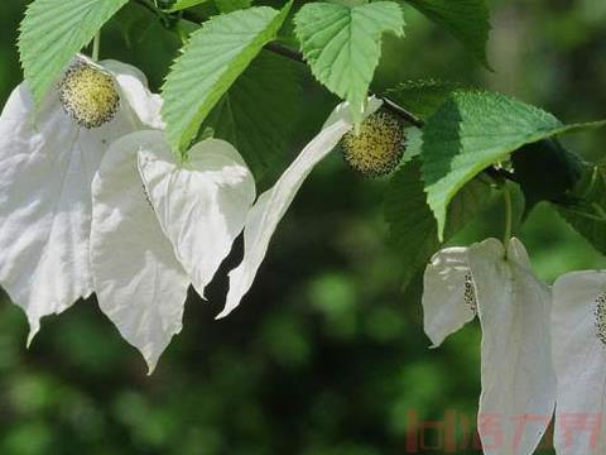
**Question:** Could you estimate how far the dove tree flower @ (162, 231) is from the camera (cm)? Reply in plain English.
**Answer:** Roughly 67.0 centimeters from the viewpoint.

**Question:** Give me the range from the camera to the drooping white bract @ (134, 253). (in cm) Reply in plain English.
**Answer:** I'd say 66.3 centimeters.

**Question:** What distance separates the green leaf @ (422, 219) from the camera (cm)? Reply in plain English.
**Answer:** About 69.9 centimeters from the camera.

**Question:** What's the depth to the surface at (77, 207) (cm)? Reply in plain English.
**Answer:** 68.1 centimeters, roughly.

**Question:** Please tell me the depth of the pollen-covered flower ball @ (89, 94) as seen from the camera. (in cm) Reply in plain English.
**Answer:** That's 67.0 centimeters.

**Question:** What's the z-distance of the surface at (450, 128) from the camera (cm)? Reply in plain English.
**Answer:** Depth: 61.0 centimeters.

